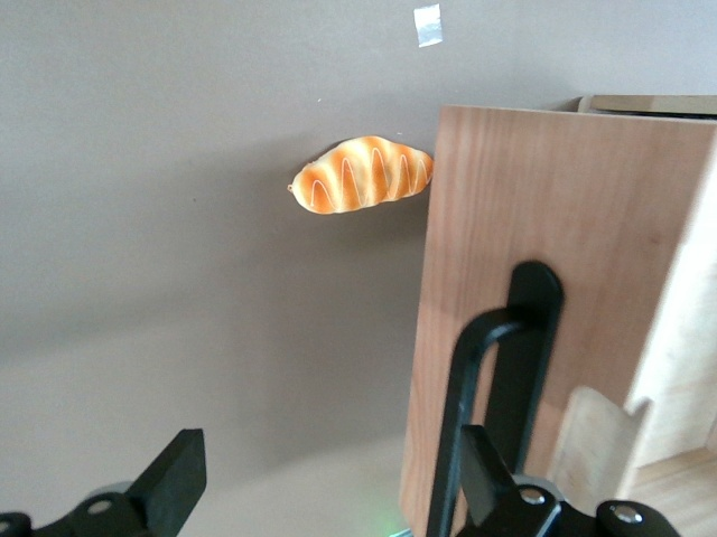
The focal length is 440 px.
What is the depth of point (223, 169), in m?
0.37
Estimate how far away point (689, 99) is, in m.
0.37
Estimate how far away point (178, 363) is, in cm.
41.9
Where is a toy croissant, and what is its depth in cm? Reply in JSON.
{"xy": [370, 170], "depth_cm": 37.5}
